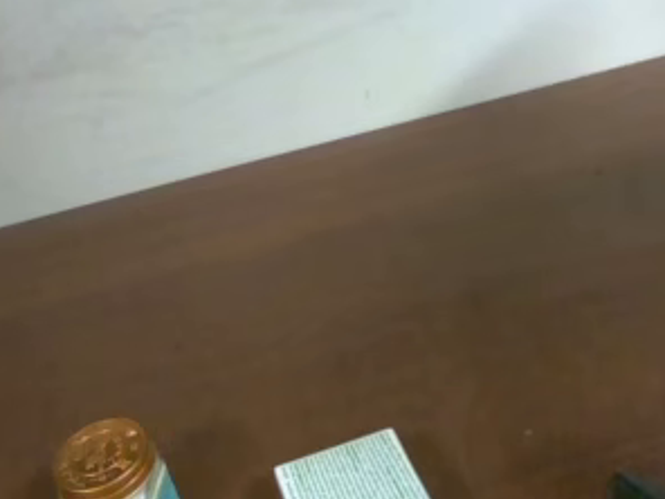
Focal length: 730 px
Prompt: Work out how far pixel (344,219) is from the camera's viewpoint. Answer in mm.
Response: 511 mm

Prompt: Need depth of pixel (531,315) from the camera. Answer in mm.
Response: 387 mm

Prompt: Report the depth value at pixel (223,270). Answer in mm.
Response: 480 mm

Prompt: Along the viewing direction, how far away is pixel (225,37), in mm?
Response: 565 mm

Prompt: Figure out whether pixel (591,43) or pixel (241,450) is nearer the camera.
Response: pixel (241,450)

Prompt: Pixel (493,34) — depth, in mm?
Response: 609 mm

